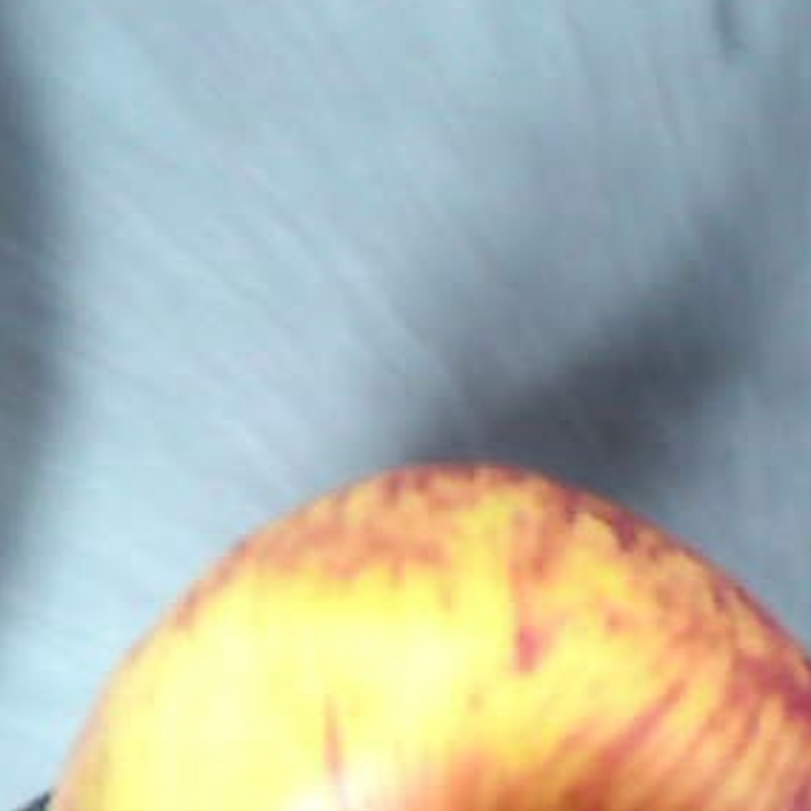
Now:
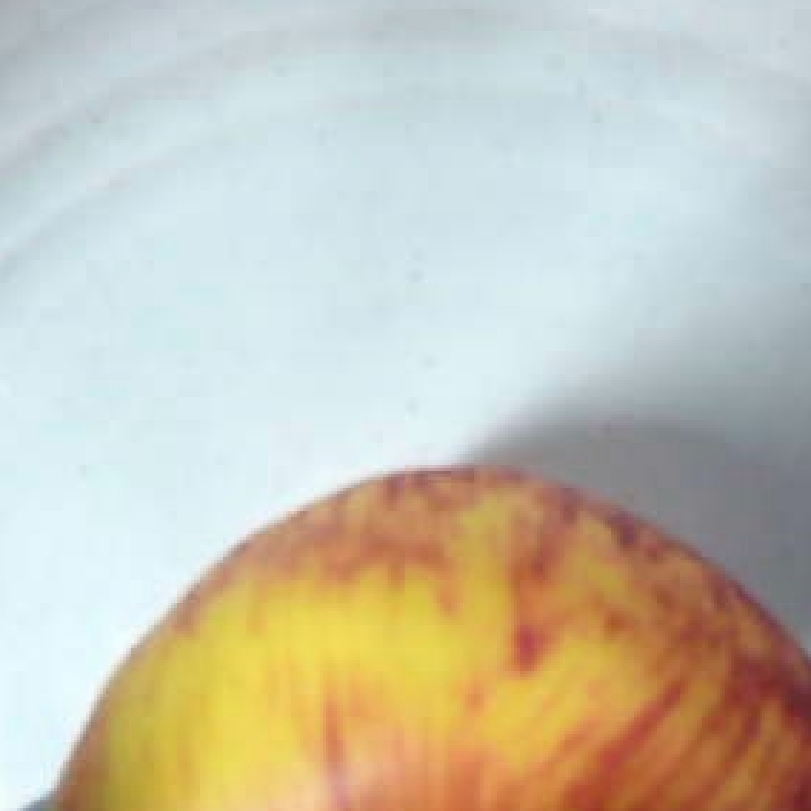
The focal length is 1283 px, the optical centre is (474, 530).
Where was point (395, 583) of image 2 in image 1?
moved
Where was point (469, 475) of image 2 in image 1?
moved
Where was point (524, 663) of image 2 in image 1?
moved
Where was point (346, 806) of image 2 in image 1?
moved
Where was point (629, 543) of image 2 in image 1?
moved
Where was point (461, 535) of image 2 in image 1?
moved
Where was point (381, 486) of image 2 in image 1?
moved
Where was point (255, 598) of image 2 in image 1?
moved
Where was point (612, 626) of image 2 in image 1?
moved
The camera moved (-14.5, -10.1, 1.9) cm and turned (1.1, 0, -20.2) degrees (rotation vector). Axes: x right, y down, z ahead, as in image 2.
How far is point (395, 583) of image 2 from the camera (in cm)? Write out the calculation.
In image 1: it moved, so can't triangulate
Depth ~ 8.5 cm
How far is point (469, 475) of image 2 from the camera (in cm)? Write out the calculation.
In image 1: it moved, so can't triangulate
Depth ~ 9.6 cm
